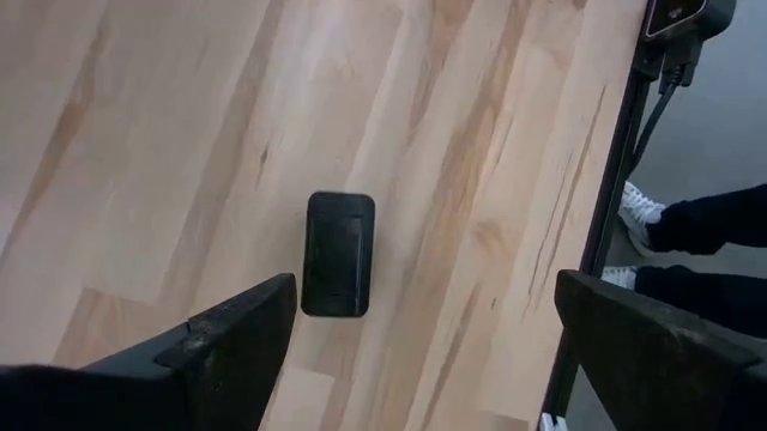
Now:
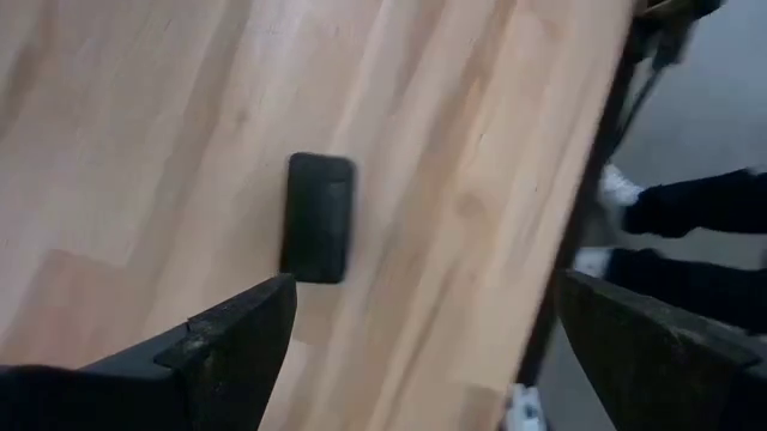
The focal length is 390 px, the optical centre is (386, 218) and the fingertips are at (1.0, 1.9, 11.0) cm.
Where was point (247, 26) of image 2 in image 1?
[266, 75]
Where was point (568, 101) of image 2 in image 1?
[580, 124]
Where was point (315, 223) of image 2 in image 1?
[336, 258]
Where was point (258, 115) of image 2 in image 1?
[278, 157]
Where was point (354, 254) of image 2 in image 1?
[374, 288]
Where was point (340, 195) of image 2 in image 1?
[359, 230]
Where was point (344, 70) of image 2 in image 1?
[359, 109]
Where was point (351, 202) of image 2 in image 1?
[370, 237]
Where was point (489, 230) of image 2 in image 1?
[508, 257]
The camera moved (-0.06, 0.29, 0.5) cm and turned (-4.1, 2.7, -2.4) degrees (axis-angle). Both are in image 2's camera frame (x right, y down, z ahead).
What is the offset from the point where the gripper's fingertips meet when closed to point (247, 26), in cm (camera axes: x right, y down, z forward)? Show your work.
Same point in image 1: (266, 75)
Lens distortion: small
Without the rotation = (266, 75) rotated by (4.1, -2.7, 2.4) degrees = (249, 34)
Disparity in y = 34 - 26 = 8 px, too small to triangulate
Estimated depth ≈ 23.7 cm
Right of the camera = (x - centre x) * depth / focal length = (247 - 386) * 23.7 / 390 = -8.4 cm
Down from the camera = (y - centre y) * depth / focal length = (26 - 218) * 23.7 / 390 = -11.7 cm
Offset = (right, down, depth) - fingertips = (-8.4, -11.7, 23.7) - (1.0, 1.9, 11.0) = (-9.4, -13.6, 12.7) cm
Would the fingertips close on that exact spot? no
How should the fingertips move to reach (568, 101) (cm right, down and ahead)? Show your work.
Same point in image 1: (580, 124)
Lens distortion: small
Without the rotation = (580, 124) rotated by (4.1, -2.7, 2.4) degrees = (565, 104)
Disparity in x = 565 - 568 = -3 px, too small to triangulate
Estimated depth ≈ 29.5 cm
Right of the camera ≈ 13.9 cm
Down from the camera ≈ -9.0 cm
Offset = (right, down, depth) - fingertips = (13.9, -9.0, 29.5) - (1.0, 1.9, 11.0) = (12.9, -10.9, 18.5) cm
Would the fingertips close on that exact spot? no
